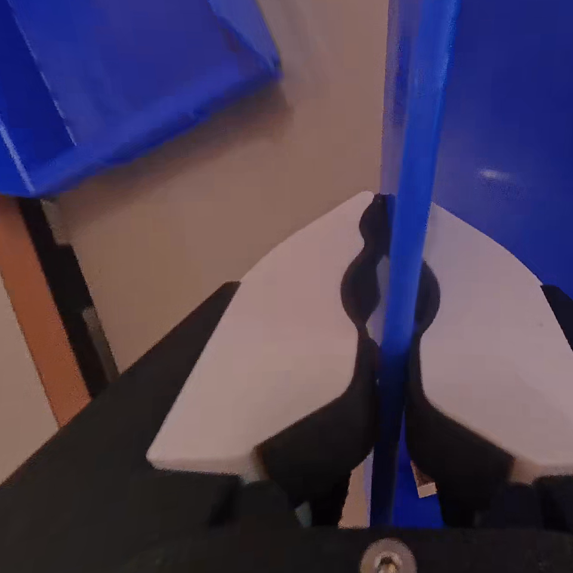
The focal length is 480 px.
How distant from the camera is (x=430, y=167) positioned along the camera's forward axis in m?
0.072

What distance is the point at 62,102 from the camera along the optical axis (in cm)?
41.9

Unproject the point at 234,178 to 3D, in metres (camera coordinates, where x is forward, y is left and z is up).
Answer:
(0.374, 0.032, 0.084)

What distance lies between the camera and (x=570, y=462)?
0.059 meters

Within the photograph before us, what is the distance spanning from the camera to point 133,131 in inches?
13.35

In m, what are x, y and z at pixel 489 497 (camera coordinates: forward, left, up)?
(0.066, -0.030, -0.029)

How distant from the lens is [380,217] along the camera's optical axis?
116 mm

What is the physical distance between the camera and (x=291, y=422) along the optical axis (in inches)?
2.79

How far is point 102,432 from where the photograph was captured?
0.248ft

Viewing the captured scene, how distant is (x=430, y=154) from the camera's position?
2.79 inches

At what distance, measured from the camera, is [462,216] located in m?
0.183
